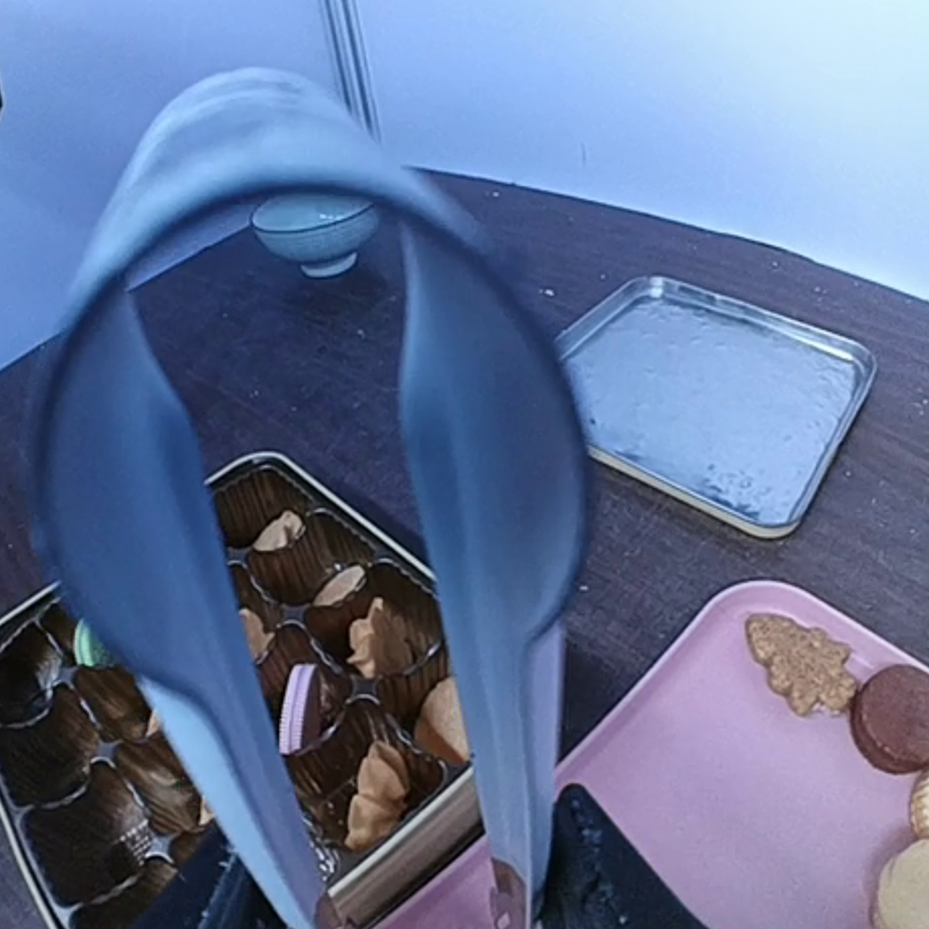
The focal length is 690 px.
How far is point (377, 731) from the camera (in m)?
0.223
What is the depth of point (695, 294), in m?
0.453
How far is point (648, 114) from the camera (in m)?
0.540
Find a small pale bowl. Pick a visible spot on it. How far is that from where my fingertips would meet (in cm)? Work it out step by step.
Where the fingertips would meet: at (414, 818), depth ≈ 9.2 cm
Small pale bowl: at (314, 231), depth ≈ 50.7 cm
Ahead = object depth - fingertip depth = 50.7 - 9.2 = 41.5 cm
Right of the fingertips ≈ -6.9 cm
Down from the fingertips ≈ -22.3 cm
Distance = √(ahead² + right² + down²) = √(41.5² + (-6.9)² + (-22.3)²) = 47.6 cm
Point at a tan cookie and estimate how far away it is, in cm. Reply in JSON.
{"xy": [804, 662], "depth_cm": 23.1}
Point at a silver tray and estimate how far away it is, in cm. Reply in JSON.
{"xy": [719, 399], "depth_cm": 37.0}
